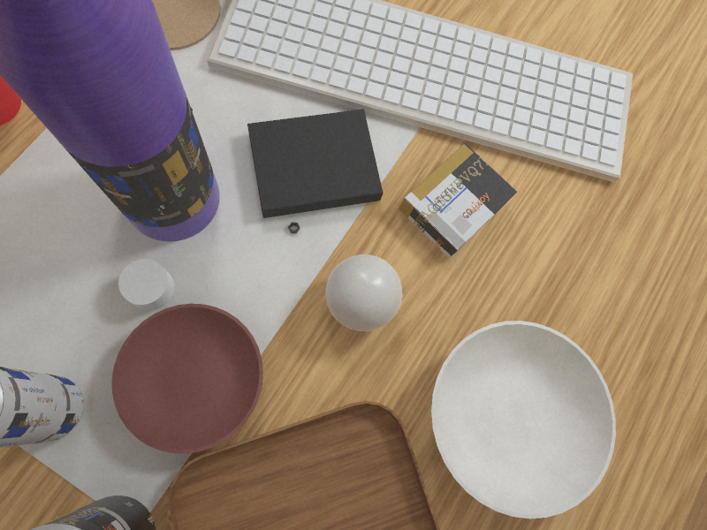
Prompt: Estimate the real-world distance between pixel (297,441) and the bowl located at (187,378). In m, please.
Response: 0.108 m.

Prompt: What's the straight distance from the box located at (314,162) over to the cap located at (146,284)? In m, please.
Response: 0.187 m.

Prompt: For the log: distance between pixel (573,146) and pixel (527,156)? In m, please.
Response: 0.046 m.

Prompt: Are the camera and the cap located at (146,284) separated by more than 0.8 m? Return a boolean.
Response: False

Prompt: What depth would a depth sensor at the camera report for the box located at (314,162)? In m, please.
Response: 0.503 m.

